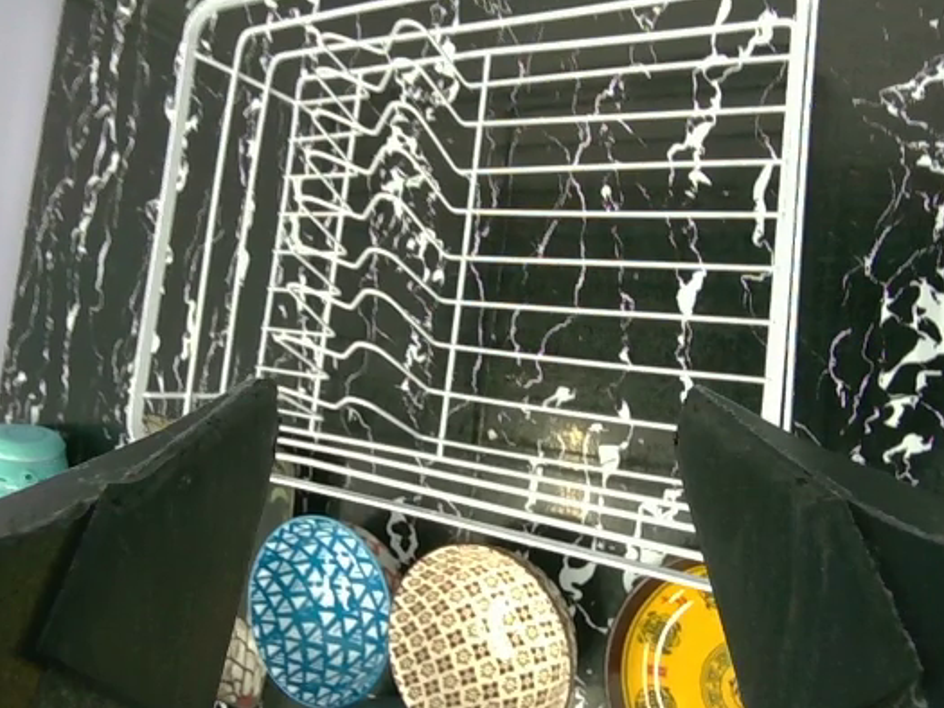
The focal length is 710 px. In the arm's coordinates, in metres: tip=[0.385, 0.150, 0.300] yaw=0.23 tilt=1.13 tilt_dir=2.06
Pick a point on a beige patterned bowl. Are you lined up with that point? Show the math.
Beige patterned bowl: at (480, 626)
Spot straight below the gripper: (722, 426)
Error right in the image ≈ -0.123 m
Error up in the image ≈ -0.106 m
Image right, in the arm's axes = (cos(yaw), sin(yaw)) = (cos(0.23), sin(0.23)) = (0.974, 0.228)
Image up, in the arm's axes = (-sin(yaw), cos(yaw)) = (-0.228, 0.974)
Move = error right × image right + error up × image up = -0.123 × (0.974, 0.228) + (-0.106) × (-0.228, 0.974) = (-0.096, -0.131) m
Target = tip + move = (0.385, 0.150) + (-0.096, -0.131) = (0.289, 0.019) m
Length of the move = √((-0.096)² + (-0.131)²) = 0.162 m
Lined up (within 0.02 m)? 0.162 ≥ 0.02, so no
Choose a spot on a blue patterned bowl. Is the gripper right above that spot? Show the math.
Blue patterned bowl: at (320, 593)
Spot straight below the gripper: (722, 426)
Error right in the image ≈ -0.235 m
Error up in the image ≈ -0.098 m
Image right, in the arm's axes = (cos(yaw), sin(yaw)) = (cos(0.23), sin(0.23)) = (0.974, 0.228)
Image up, in the arm's axes = (-sin(yaw), cos(yaw)) = (-0.228, 0.974)
Move = error right × image right + error up × image up = -0.235 × (0.974, 0.228) + (-0.098) × (-0.228, 0.974) = (-0.207, -0.149) m
Target = tip + move = (0.385, 0.150) + (-0.207, -0.149) = (0.178, 0.001) m
Length of the move = √((-0.207)² + (-0.149)²) = 0.255 m
Lined up (within 0.02 m)? 0.255 ≥ 0.02, so no
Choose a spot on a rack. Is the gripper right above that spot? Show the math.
Rack: at (509, 153)
Spot straight below the gripper: (722, 426)
Error right in the image ≈ -0.125 m
Error up in the image ≈ 0.189 m
Image right, in the arm's axes = (cos(yaw), sin(yaw)) = (cos(0.23), sin(0.23)) = (0.974, 0.228)
Image up, in the arm's axes = (-sin(yaw), cos(yaw)) = (-0.228, 0.974)
Move = error right × image right + error up × image up = -0.125 × (0.974, 0.228) + 0.189 × (-0.228, 0.974) = (-0.165, 0.156) m
Target = tip + move = (0.385, 0.150) + (-0.165, 0.156) = (0.220, 0.306) m
Length of the move = √((-0.165)² + 0.156²) = 0.227 m
Lined up (within 0.02 m)? 0.227 ≥ 0.02, so no
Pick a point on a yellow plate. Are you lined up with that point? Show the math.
Yellow plate: at (673, 680)
Spot straight below the gripper: (722, 426)
Error right in the image ≈ -0.036 m
Error up in the image ≈ -0.138 m
Image right, in the arm's axes = (cos(yaw), sin(yaw)) = (cos(0.23), sin(0.23)) = (0.974, 0.228)
Image up, in the arm's axes = (-sin(yaw), cos(yaw)) = (-0.228, 0.974)
Move = error right × image right + error up × image up = -0.036 × (0.974, 0.228) + (-0.138) × (-0.228, 0.974) = (-0.004, -0.143) m
Target = tip + move = (0.385, 0.150) + (-0.004, -0.143) = (0.381, 0.007) m
Length of the move = √((-0.004)² + (-0.143)²) = 0.143 m
Lined up (within 0.02 m)? 0.143 ≥ 0.02, so no
